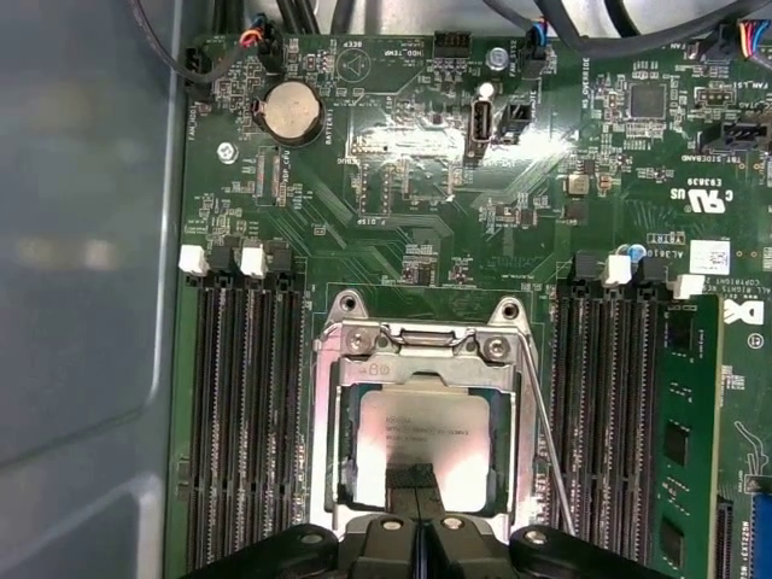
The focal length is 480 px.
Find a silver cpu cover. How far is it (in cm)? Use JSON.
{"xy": [405, 391], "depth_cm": 15.8}
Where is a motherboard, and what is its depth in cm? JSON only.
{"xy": [521, 199], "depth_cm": 16.5}
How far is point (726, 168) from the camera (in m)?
0.161
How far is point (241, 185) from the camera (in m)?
0.172
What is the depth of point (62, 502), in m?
0.123
